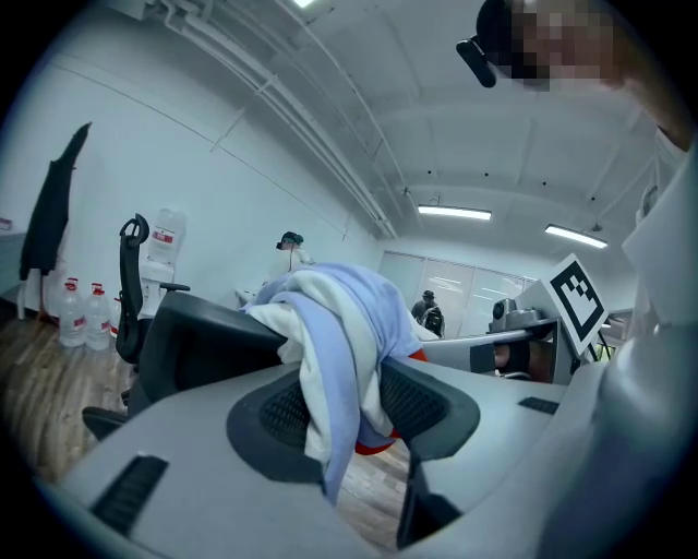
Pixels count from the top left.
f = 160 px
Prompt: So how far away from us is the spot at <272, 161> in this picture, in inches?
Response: Its depth is about 64.1 inches.

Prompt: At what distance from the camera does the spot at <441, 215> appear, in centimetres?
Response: Approximately 338.7 centimetres.

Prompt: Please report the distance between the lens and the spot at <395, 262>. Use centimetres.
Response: 377.3 centimetres from the camera.

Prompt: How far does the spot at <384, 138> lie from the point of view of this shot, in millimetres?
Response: Roughly 1508 millimetres.

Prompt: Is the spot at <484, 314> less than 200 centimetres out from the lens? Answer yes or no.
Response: No

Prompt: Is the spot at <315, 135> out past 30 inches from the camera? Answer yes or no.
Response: Yes

